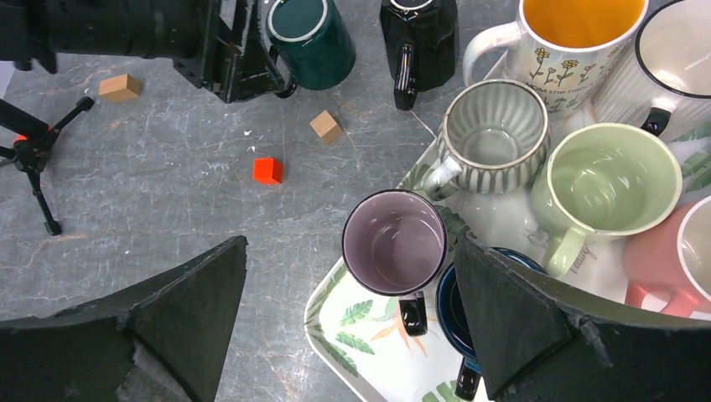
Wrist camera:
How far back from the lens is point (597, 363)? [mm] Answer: About 62 millimeters.
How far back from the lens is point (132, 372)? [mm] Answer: About 72 millimeters.
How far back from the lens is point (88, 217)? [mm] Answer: About 512 millimeters.
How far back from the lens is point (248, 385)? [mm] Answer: About 398 millimeters.
